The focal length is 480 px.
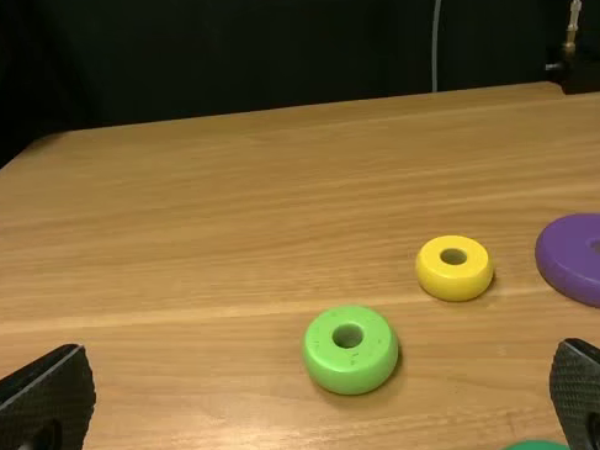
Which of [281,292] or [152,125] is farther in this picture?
[152,125]

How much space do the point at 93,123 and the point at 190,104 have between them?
0.160 metres

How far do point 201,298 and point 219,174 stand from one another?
17.8cm

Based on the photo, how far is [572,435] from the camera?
0.075 m

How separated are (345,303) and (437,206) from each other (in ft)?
0.420

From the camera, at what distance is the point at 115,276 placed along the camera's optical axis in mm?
370

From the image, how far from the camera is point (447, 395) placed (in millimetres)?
251

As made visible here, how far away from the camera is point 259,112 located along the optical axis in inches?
23.63

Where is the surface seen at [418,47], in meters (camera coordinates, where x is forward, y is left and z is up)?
(0.652, -0.164, 0.247)

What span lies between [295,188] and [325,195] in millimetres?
33

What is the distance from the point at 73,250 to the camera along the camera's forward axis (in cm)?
40.6

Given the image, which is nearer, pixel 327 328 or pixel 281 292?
pixel 327 328

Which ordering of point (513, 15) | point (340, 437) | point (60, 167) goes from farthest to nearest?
point (513, 15)
point (60, 167)
point (340, 437)

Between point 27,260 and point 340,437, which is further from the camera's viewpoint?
point 27,260

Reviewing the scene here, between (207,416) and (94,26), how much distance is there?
0.592 metres

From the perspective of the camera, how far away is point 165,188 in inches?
18.66

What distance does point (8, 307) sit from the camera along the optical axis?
0.357 m

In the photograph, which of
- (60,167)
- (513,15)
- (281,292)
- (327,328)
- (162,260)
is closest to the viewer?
(327,328)

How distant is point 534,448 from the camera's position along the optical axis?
20.4cm

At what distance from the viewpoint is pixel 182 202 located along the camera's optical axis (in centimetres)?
44.7

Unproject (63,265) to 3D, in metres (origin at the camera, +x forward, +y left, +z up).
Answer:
(0.392, 0.189, -0.032)

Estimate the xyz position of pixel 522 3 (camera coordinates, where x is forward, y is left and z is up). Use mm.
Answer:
(602, -292, 290)

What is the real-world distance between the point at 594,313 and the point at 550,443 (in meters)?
0.108
